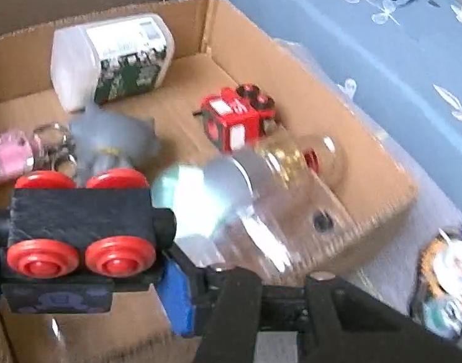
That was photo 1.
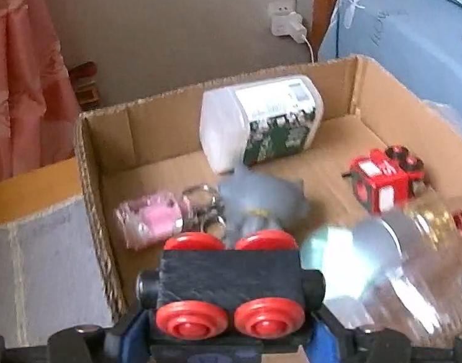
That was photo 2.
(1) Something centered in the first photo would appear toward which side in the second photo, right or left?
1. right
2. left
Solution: 1
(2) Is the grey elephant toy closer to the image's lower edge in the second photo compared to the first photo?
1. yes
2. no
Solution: 1
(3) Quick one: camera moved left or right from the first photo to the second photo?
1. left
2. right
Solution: 1
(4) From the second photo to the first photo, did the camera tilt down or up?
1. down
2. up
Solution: 1
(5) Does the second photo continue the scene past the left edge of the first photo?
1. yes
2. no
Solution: 1
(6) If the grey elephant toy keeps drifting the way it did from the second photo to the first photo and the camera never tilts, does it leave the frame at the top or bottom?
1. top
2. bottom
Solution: 1
